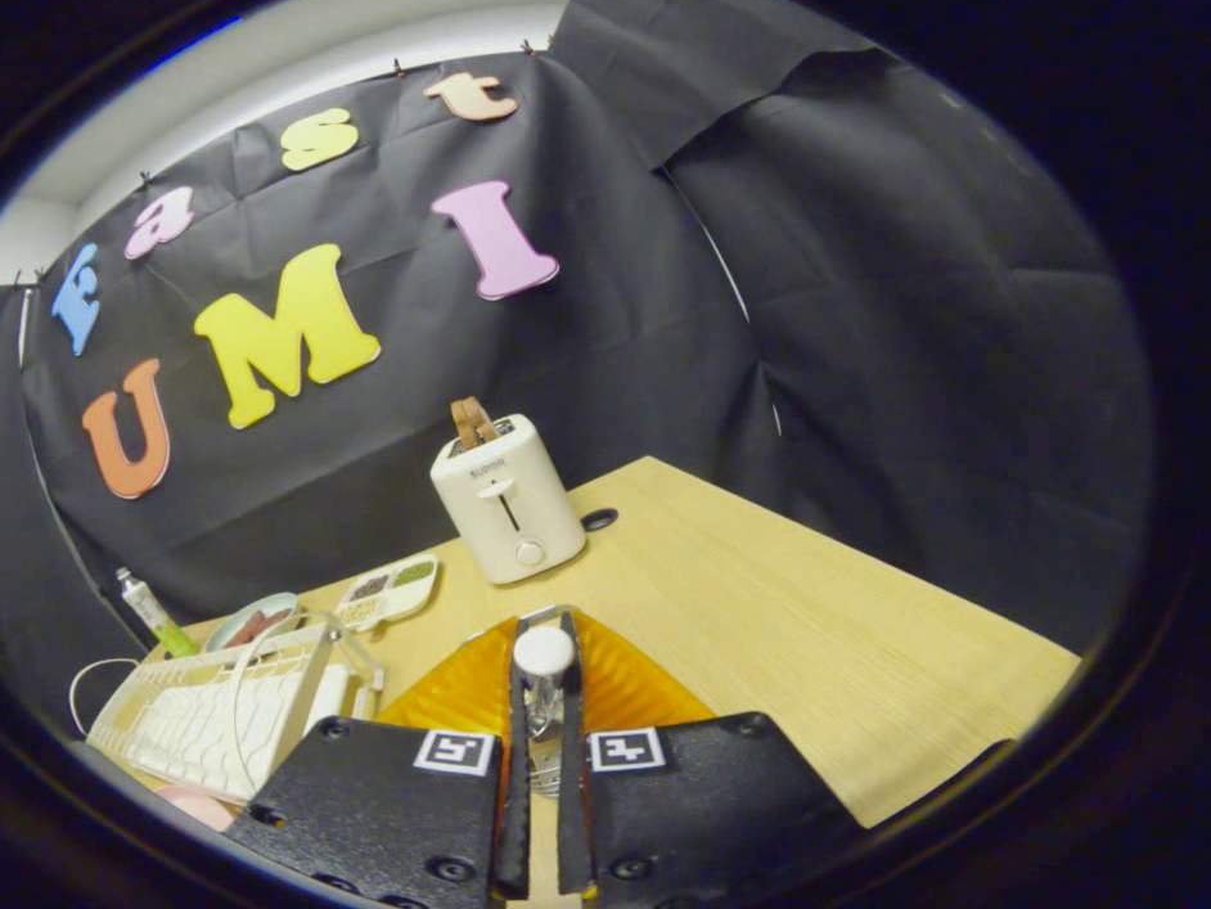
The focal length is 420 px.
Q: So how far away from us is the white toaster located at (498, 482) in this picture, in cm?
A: 38.9
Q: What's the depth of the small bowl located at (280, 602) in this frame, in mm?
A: 555
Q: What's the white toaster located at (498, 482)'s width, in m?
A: 0.116
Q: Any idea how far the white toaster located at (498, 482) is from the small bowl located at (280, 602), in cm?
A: 50.9
